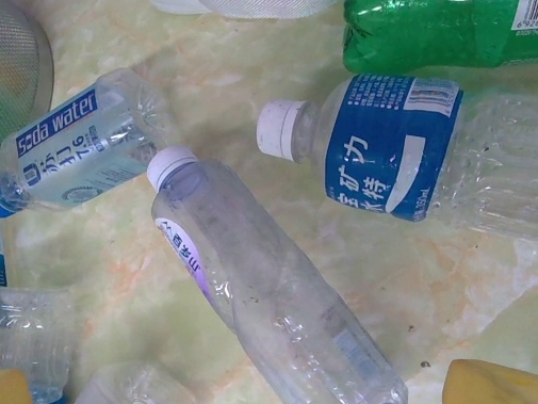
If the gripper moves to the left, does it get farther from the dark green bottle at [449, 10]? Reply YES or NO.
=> YES
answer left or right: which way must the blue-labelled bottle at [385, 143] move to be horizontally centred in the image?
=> left
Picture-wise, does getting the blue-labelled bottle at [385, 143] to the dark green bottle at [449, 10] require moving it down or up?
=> up
